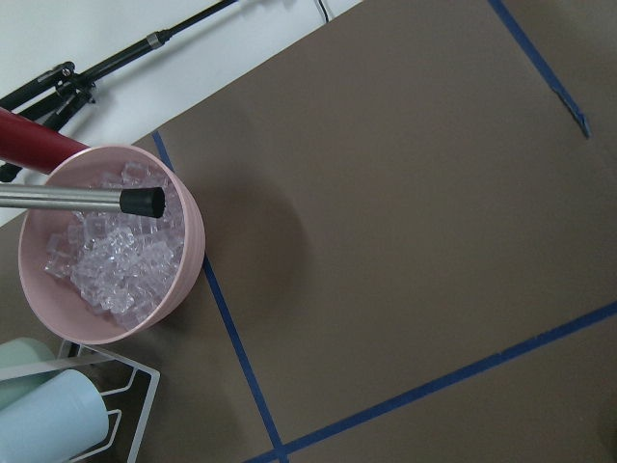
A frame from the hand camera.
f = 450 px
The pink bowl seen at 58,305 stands 0.099 m high.
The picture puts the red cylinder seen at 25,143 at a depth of 0.492 m.
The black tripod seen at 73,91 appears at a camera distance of 0.679 m.
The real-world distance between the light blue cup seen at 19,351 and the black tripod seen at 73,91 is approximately 0.419 m.
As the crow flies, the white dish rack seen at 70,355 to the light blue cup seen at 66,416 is 0.149 m.
